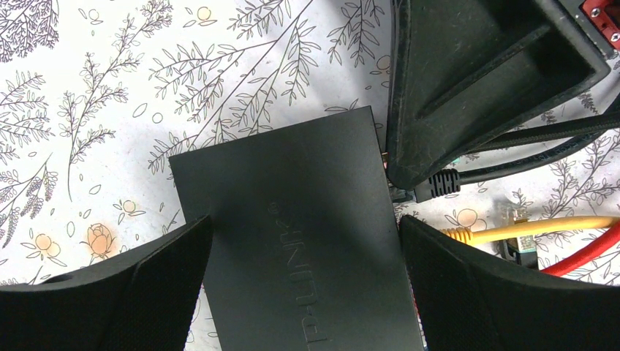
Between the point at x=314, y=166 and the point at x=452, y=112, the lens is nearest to the point at x=452, y=112.
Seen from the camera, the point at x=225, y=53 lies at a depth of 17 centimeters.
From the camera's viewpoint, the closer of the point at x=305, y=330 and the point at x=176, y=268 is the point at x=176, y=268.
